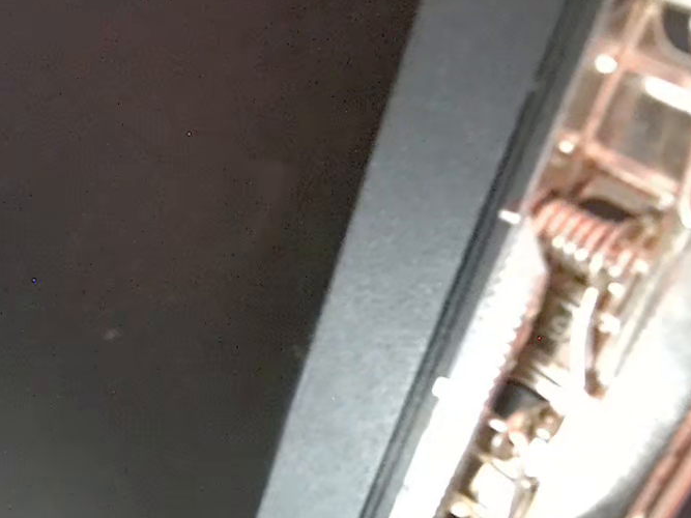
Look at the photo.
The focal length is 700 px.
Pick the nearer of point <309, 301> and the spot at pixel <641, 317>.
The spot at pixel <641, 317>.

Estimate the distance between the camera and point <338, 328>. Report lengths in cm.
10.2cm.

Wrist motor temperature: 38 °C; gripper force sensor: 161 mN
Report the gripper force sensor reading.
161 mN

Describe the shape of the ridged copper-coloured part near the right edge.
Coiled, like a spring

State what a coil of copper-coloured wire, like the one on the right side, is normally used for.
It is normally used to carry electric current in a circuit, often to create a magnetic field.

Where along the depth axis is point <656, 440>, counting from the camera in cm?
7.4cm.

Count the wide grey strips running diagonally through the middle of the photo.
One

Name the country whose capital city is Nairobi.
Kenya

